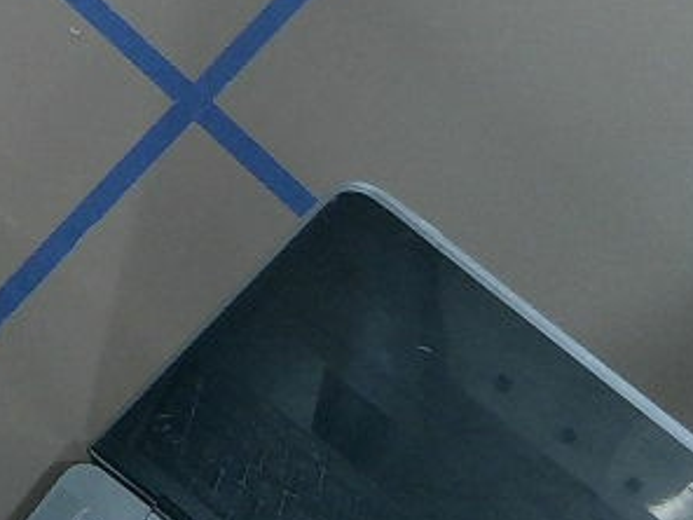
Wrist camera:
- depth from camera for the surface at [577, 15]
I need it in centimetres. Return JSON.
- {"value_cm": 43.5}
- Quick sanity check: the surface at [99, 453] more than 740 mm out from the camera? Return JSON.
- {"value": false}
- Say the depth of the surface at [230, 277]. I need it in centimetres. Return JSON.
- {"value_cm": 41.7}
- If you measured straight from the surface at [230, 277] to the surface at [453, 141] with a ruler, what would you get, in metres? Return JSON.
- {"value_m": 0.101}
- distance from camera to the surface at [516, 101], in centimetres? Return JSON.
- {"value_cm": 43.2}
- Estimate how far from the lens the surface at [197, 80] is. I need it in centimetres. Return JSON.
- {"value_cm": 41.4}
